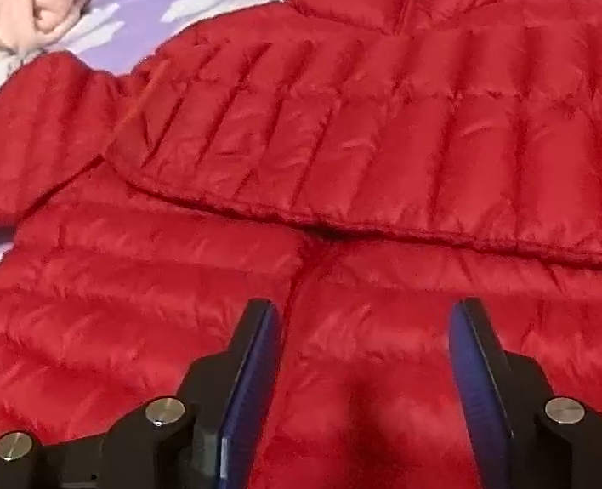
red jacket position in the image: (456, 191)
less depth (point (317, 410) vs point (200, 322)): point (317, 410)
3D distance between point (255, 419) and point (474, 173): 14.4 centimetres
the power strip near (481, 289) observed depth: not in this picture
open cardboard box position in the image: can't see any open cardboard box
